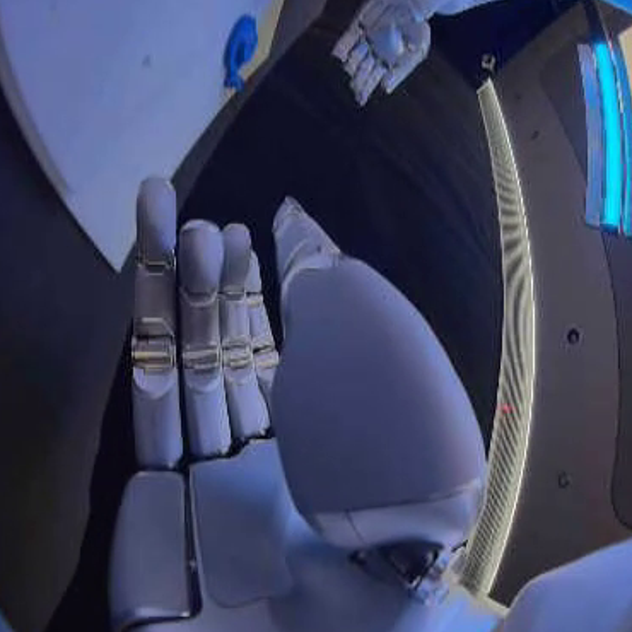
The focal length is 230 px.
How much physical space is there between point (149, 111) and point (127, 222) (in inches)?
3.66

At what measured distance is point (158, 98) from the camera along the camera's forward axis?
0.443 feet

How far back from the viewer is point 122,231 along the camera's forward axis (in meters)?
0.17

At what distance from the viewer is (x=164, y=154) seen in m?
0.19

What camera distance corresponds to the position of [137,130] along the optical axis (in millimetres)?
133

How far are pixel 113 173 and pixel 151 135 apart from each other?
0.162ft

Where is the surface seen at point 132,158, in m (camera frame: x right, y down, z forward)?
(-0.165, -0.112, 0.144)

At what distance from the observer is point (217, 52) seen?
6.54 inches

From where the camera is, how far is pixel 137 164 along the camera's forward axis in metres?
0.16

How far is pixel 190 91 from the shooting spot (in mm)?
169

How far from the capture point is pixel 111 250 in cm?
16.8

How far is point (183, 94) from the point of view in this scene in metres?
0.16

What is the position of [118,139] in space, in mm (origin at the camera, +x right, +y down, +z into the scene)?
(-158, -112, 118)

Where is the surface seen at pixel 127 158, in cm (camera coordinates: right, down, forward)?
(-16.5, -10.9, 13.8)
